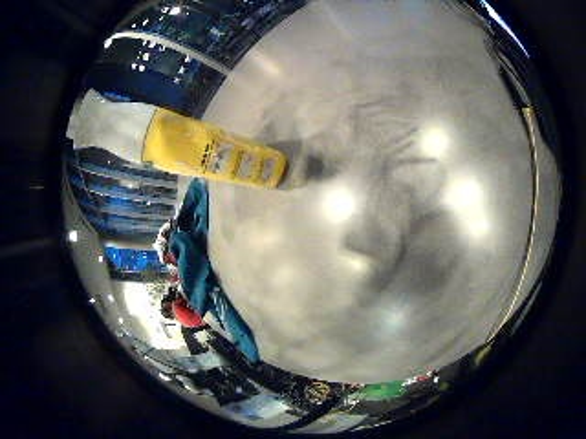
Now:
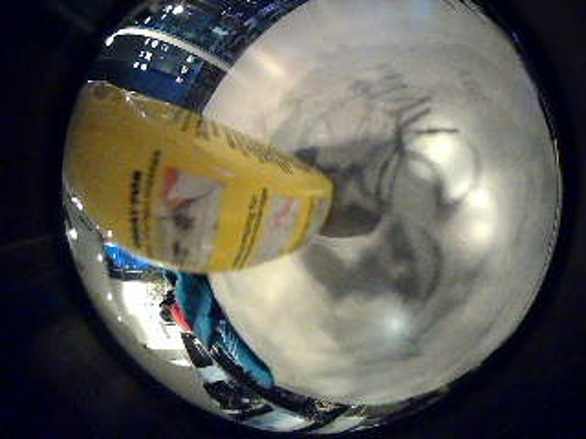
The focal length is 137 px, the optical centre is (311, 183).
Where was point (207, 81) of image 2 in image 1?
[204, 81]
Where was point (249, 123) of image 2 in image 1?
[242, 122]
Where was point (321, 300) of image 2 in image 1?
[280, 234]
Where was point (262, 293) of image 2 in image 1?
[246, 242]
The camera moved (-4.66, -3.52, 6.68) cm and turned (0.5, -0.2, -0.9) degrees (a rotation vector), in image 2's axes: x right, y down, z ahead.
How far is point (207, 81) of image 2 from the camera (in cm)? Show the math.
In image 1: (204, 81)
Lens distortion: too large to triangulate
Estimated depth ≈ 252.0 cm
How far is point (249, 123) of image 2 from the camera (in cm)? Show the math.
In image 1: (242, 122)
Lens distortion: too large to triangulate
Estimated depth ≈ 18.5 cm
